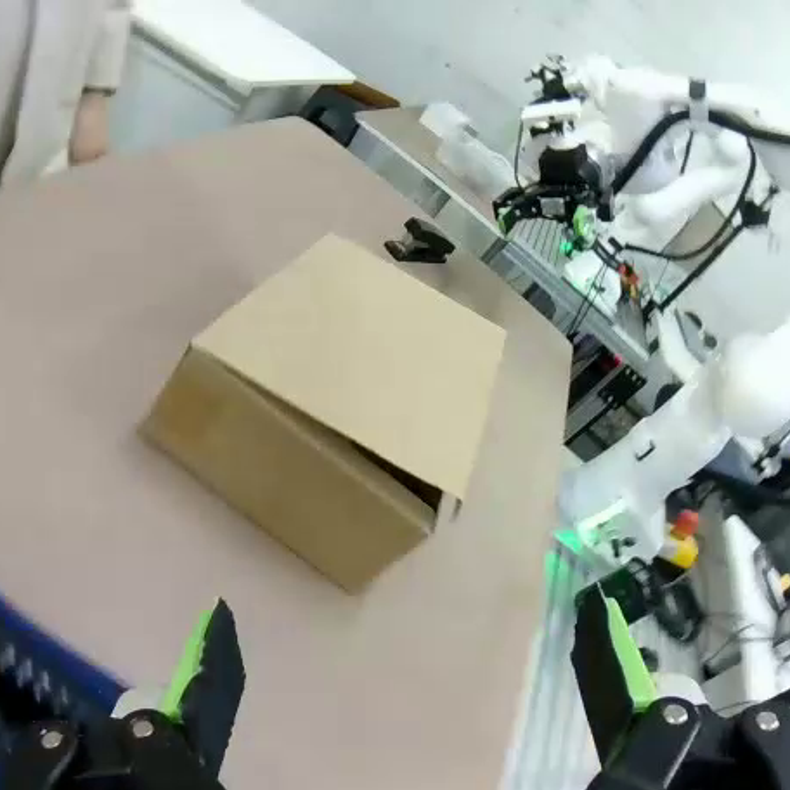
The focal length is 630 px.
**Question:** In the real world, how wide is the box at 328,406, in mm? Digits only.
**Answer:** 181

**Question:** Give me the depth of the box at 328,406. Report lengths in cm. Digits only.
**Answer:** 35.9

